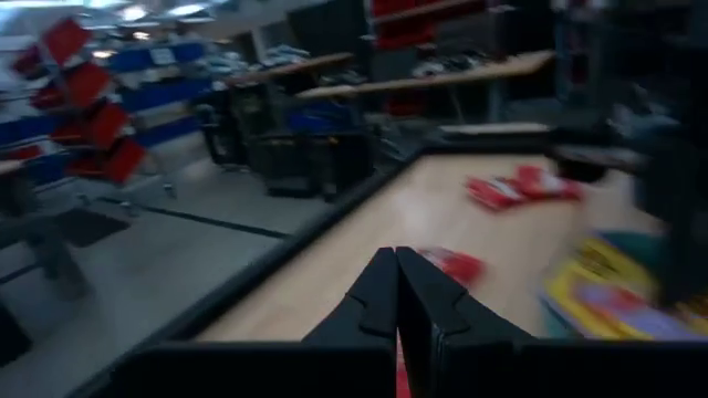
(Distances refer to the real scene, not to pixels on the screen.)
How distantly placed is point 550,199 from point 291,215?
2.348 meters

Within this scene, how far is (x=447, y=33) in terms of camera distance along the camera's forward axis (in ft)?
9.321

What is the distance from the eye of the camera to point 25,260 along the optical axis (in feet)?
9.024

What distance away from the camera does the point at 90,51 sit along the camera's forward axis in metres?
2.957

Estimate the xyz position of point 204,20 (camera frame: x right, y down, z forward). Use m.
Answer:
(-1.957, -2.336, 4.561)

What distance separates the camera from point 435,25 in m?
3.014

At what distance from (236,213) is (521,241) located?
276.2 cm

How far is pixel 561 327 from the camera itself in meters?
0.180

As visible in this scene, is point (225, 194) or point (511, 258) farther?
point (225, 194)

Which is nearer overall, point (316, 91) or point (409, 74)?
point (409, 74)

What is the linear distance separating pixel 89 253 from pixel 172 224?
61.5cm

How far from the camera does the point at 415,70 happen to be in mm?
2428

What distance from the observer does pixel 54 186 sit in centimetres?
390.9

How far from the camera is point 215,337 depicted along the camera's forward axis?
0.299 metres

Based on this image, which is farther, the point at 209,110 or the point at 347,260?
the point at 209,110

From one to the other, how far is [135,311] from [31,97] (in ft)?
8.950

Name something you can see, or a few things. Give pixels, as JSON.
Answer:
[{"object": "red packet", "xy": [449, 263]}]

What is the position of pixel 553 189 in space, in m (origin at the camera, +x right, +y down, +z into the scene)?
(0.227, -0.015, 0.411)
